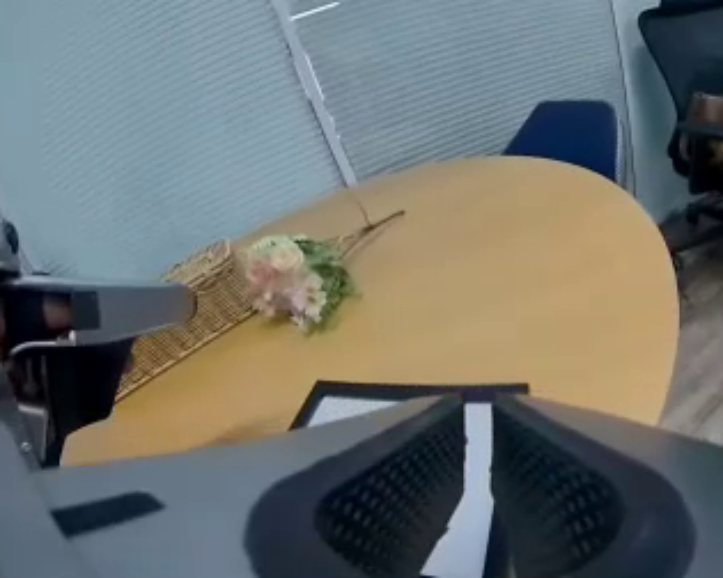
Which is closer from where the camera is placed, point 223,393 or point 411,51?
point 223,393

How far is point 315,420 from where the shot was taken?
1.030 ft

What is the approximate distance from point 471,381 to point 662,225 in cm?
160.4

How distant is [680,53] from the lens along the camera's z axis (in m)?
0.66

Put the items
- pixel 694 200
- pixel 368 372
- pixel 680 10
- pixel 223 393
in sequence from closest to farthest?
pixel 368 372
pixel 223 393
pixel 680 10
pixel 694 200

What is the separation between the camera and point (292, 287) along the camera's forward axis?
0.45 metres

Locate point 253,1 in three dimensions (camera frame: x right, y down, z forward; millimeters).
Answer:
(-328, -692, 725)

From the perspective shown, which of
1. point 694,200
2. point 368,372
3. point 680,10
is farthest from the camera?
point 694,200

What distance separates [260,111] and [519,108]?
767 mm

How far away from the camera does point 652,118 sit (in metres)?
0.93

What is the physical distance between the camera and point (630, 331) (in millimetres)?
227

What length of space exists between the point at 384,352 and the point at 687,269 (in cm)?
134.0

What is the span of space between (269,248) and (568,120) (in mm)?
710

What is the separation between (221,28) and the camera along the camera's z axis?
2.477 ft

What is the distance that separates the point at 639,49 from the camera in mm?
789

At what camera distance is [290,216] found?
0.96 m

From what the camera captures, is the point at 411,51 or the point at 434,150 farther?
the point at 434,150

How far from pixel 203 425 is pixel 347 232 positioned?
1.337 ft

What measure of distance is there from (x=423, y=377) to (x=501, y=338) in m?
0.08

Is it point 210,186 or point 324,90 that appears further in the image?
point 210,186

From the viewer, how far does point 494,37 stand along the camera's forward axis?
788mm

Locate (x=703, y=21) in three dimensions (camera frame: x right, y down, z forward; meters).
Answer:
(1.133, -0.926, 0.574)

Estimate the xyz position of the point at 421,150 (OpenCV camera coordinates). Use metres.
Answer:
(0.159, -0.403, 0.951)
